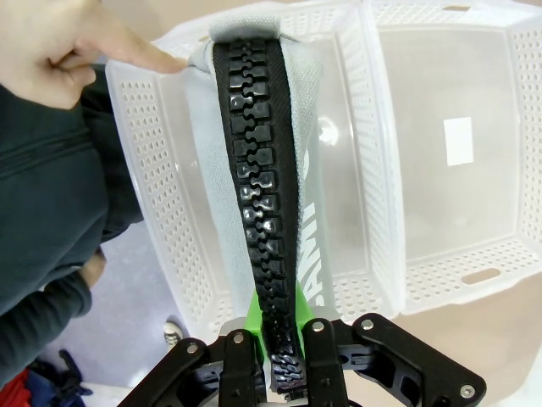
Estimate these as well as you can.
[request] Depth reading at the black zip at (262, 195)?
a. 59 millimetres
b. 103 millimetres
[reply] b.
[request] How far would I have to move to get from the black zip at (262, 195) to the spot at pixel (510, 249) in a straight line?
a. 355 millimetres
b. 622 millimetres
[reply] a.
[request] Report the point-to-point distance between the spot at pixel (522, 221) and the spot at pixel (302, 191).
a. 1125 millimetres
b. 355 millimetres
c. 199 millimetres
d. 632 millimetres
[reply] b.
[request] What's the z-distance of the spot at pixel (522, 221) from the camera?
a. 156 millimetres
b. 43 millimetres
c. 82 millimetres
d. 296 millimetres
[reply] d.
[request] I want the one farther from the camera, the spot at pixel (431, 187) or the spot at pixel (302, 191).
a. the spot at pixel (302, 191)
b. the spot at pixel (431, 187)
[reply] b.
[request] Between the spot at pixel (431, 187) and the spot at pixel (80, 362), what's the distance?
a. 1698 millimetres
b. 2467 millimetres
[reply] b.
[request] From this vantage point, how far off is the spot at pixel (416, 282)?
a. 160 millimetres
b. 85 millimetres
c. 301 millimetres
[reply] c.
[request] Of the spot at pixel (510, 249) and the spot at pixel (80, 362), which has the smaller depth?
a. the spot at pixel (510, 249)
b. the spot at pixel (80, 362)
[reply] a.
